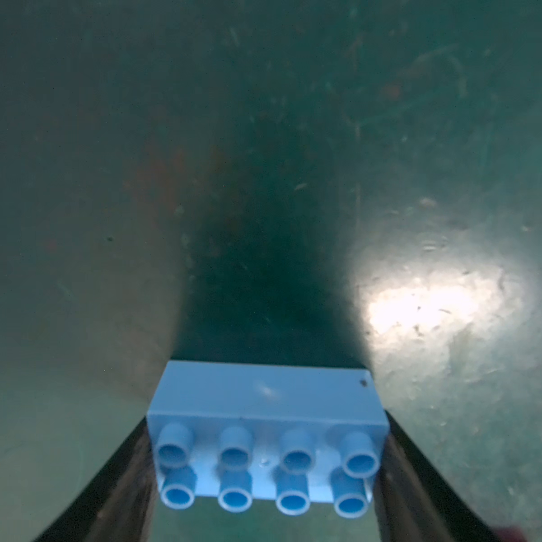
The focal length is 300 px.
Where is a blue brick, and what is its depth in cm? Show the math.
Location: (259, 432)
Edges: (149, 433), (383, 444)
Apparent span = √((383 - 149)² + (444 - 433)²) = 234 px
Physical span ≈ 6.1 cm
Distance from the camera = focal length · physical span / apparent span = 300 · 6.1 / 234 = 7.8 cm
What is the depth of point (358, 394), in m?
0.08
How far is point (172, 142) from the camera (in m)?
0.07
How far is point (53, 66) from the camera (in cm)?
6.5
